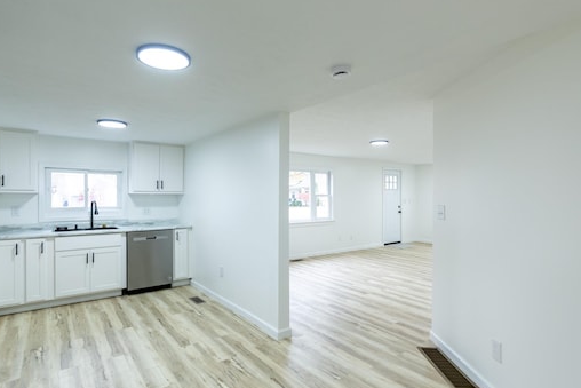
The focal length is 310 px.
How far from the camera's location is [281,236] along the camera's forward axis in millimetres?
3060

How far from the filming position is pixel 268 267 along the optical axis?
316 centimetres

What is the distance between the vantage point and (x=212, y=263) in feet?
13.7

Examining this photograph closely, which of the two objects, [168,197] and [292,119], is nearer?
[292,119]

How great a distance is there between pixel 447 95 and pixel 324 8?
5.89ft

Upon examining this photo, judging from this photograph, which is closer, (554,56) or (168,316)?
(554,56)

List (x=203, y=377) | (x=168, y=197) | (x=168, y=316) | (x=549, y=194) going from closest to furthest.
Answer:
(x=549, y=194) < (x=203, y=377) < (x=168, y=316) < (x=168, y=197)

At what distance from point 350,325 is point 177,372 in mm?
1800

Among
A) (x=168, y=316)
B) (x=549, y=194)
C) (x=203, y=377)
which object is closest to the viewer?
(x=549, y=194)

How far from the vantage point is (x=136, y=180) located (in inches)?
181

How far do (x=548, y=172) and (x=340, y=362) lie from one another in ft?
6.59

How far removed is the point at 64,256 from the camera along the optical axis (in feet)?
12.2

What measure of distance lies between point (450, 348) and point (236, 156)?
2.89 meters

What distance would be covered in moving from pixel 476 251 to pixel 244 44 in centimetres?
212

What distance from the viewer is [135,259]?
4.22 metres

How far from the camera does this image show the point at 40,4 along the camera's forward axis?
1318mm

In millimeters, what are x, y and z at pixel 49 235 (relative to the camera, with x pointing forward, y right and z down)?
(3623, -2952, 508)

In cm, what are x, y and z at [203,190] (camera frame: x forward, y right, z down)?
(447, -130, -4)

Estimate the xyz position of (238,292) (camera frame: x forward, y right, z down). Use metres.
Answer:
(3.61, -0.63, 1.18)

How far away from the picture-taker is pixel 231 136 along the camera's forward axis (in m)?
3.81

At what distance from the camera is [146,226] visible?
15.5 feet

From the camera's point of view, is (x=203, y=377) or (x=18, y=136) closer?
(x=203, y=377)

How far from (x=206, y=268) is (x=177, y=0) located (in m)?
3.62
